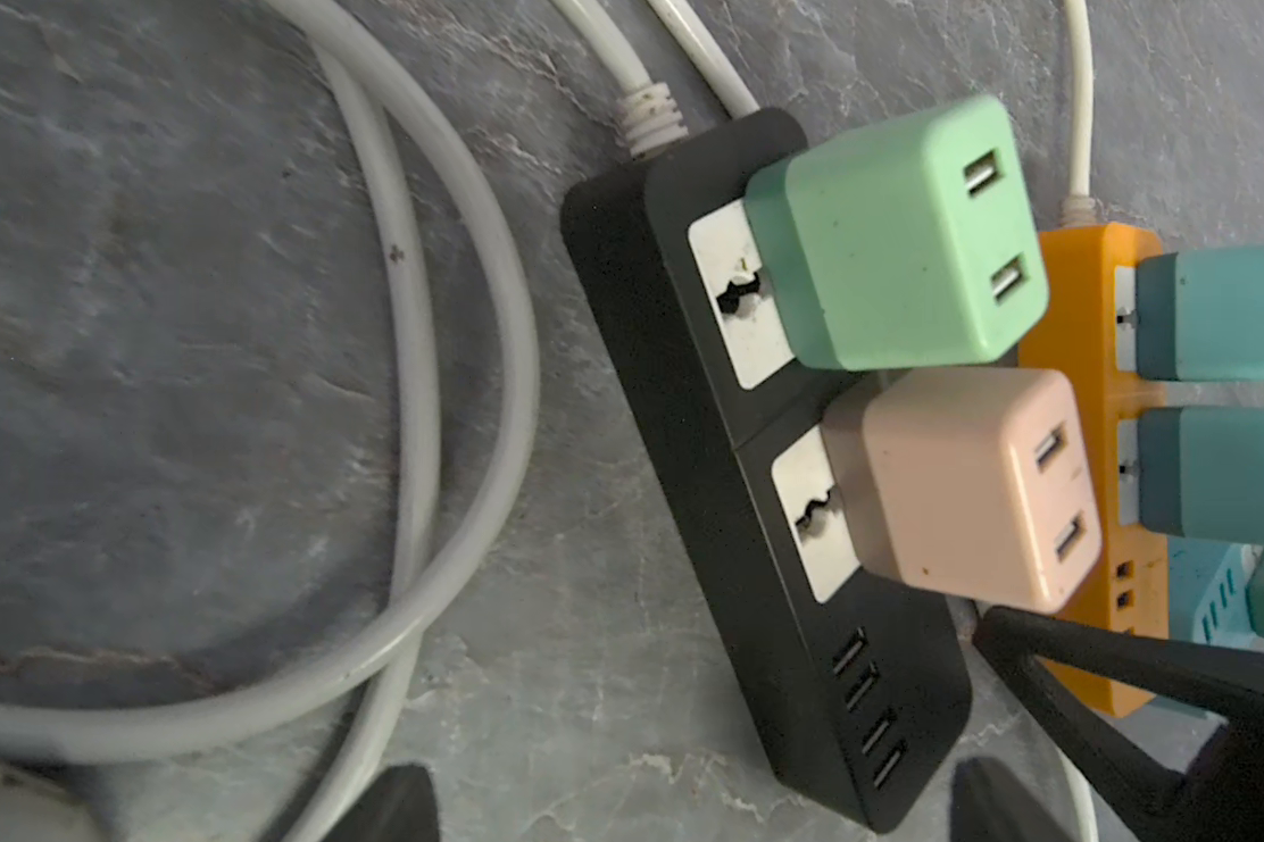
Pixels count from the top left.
(1) How wide is the mint green plug at (888, 221) where the fingers would close on it, in inches?
Solution: 1.9 inches
(2) Next, the distance between the pale pink plug at (956, 452) and the mint green plug at (888, 221). (in inches)
Solution: 1.7 inches
(3) From this vantage point, how far off is the black power strip, in inches?
Solution: 7.0 inches
